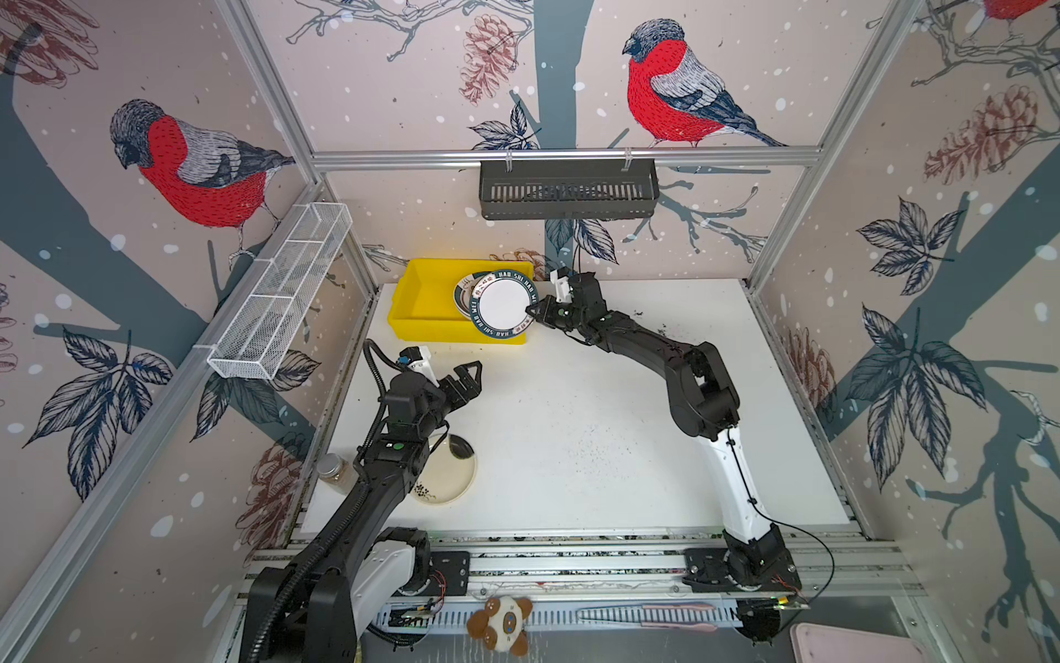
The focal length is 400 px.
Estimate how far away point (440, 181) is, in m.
1.04
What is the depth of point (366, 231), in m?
1.14
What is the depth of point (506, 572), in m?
0.76
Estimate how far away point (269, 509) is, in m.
0.82
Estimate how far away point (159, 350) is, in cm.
59.9
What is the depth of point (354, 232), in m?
1.14
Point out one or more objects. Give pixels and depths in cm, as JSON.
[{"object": "white wire mesh basket", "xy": [254, 342], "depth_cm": 71.7}, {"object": "black hanging basket", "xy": [509, 189], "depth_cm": 97.2}]
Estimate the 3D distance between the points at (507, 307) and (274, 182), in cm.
58.1
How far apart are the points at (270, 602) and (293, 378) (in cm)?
62.2
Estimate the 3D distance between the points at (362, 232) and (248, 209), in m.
0.36
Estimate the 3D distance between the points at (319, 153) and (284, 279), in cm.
34.5
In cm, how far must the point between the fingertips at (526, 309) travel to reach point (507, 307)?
5.5
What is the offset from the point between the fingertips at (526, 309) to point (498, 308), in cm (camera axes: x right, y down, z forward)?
-7.2, -0.5, 2.4
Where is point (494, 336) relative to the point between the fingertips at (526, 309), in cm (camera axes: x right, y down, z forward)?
-7.8, 6.6, -0.8
